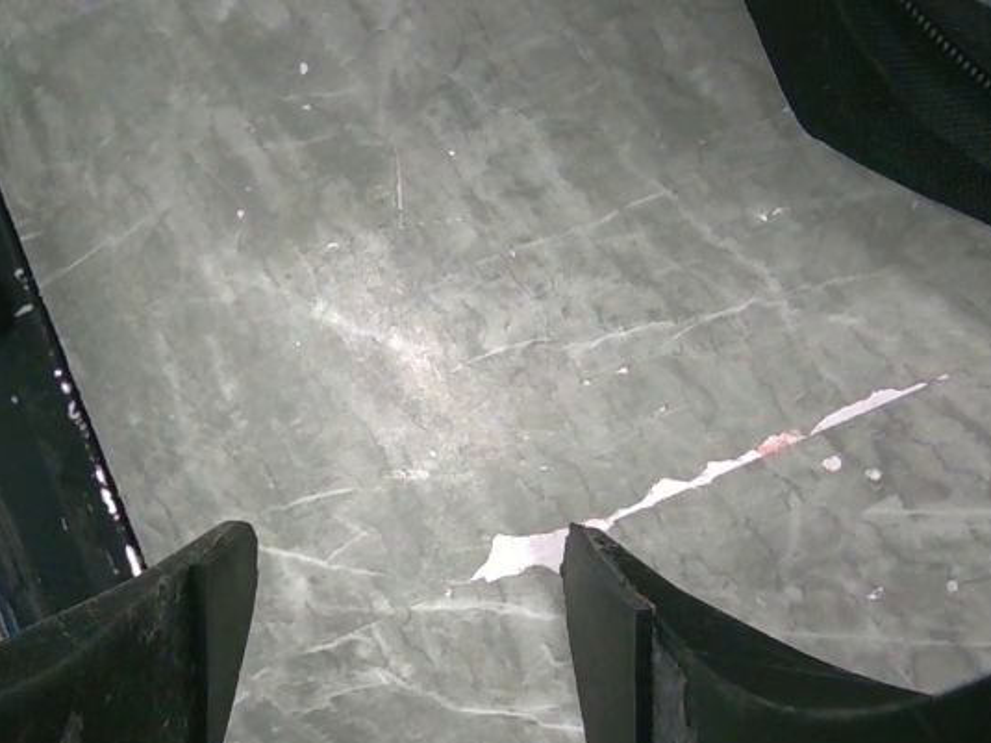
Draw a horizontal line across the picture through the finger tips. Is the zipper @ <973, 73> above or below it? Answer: The zipper @ <973, 73> appears above the finger tips in the picture.
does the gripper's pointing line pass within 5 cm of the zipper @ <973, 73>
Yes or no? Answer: no
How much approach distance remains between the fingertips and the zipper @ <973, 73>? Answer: The zipper @ <973, 73> lies ahead of the gripper tips, along the gripper axis, by 0.057 m.
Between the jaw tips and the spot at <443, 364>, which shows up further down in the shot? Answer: In the shot, the jaw tips appear further down.
